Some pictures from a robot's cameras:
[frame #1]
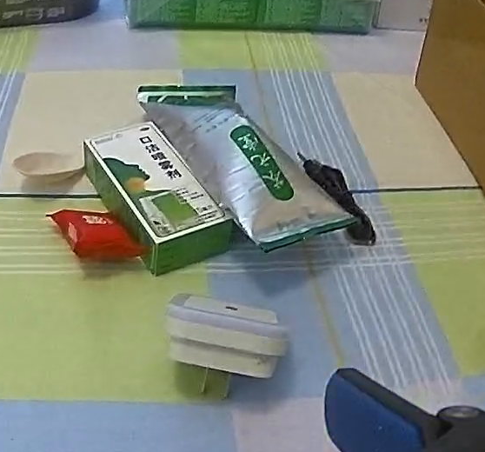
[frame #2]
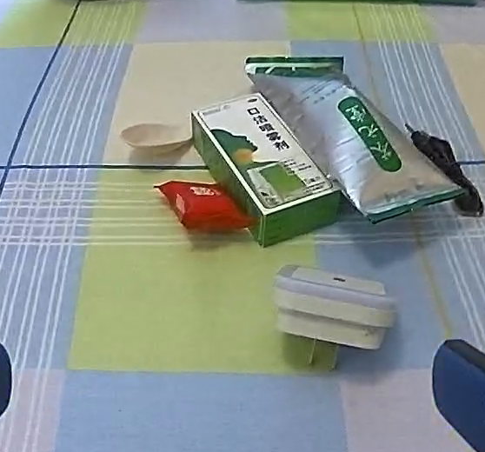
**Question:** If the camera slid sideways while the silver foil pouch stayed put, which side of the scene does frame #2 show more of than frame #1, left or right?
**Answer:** left

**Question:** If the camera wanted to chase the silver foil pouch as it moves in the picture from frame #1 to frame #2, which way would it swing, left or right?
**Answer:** right

